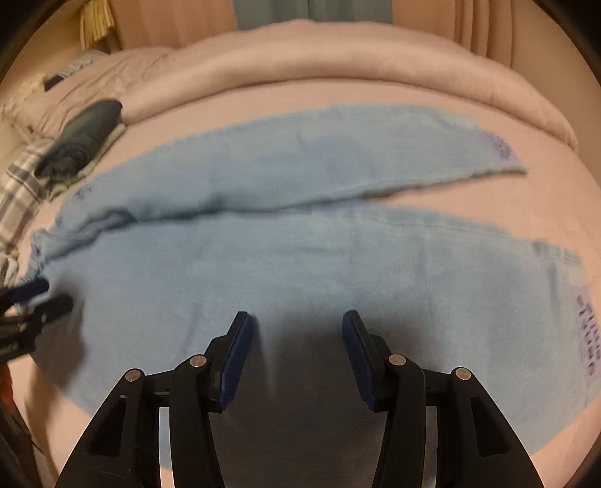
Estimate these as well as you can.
From the camera's viewpoint, is the spot at pixel (436, 192) closer in than the spot at pixel (160, 87)?
Answer: Yes
Depth comparison between the spot at pixel (400, 252) and the rolled pink duvet at (338, 64): which is farther?
Answer: It would be the rolled pink duvet at (338, 64).
is the spot at pixel (433, 146) further away than 10 in from cam
Answer: No
Looking at this photo, is the spot at pixel (408, 202) or the spot at pixel (361, 149) farther from where the picture was taken?
Answer: The spot at pixel (361, 149) is further away.
